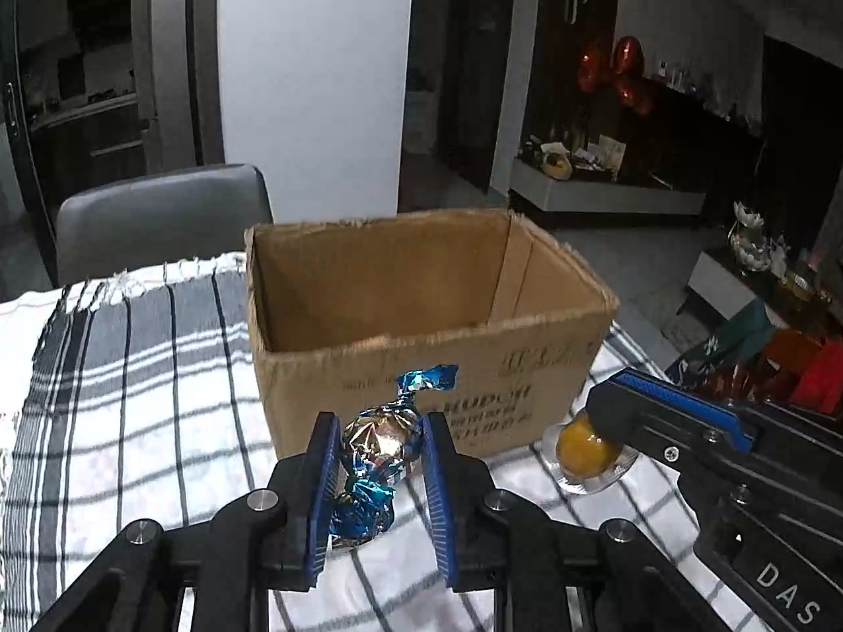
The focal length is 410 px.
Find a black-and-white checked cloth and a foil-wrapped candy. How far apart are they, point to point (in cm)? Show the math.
Black-and-white checked cloth: at (144, 413), depth ≈ 33.0 cm
Foil-wrapped candy: at (382, 440), depth ≈ 11.1 cm
Difference across the image ≈ 22.9 cm
Depth difference = 33.0 − 11.1 = 21.9 cm
Total distance = √(difference across the image² + depth difference²) = √(22.9² + 21.9²) = 31.7 cm
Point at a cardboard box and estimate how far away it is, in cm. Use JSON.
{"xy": [353, 306], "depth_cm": 35.8}
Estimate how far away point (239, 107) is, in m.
1.05
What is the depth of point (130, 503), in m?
0.26
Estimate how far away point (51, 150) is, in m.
2.16
